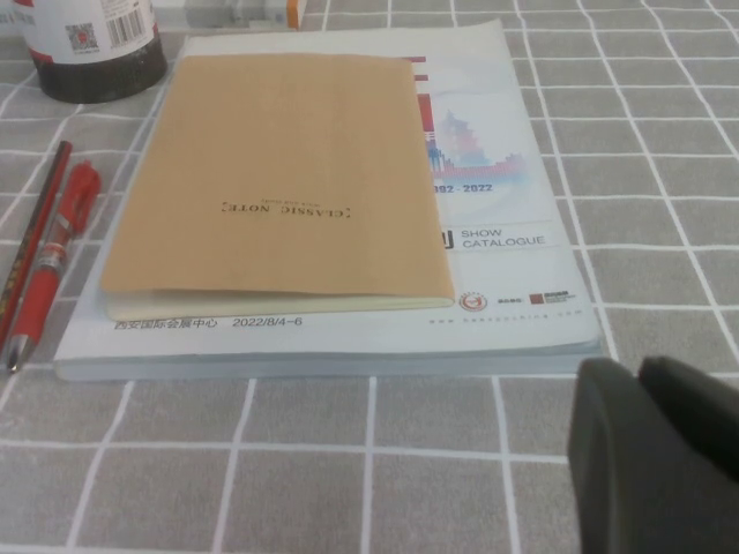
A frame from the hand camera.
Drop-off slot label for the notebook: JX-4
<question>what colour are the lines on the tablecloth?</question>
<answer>The lines on the tablecloth are white.</answer>
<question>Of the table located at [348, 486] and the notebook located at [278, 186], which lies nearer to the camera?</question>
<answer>The table</answer>
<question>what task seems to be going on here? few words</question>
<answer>Unclear, possibly tidying or picking up stationery</answer>
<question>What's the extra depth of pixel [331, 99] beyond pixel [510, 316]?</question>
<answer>0.113 metres</answer>
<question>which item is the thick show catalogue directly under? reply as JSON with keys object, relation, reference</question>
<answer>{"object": "show catalogue", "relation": "under", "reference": "classic note notebook"}</answer>
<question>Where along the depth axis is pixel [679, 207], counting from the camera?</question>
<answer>0.359 metres</answer>
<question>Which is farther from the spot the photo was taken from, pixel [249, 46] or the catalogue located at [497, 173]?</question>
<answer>Pixel [249, 46]</answer>
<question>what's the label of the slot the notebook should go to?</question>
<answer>The notebook should go to slot JX-4.</answer>
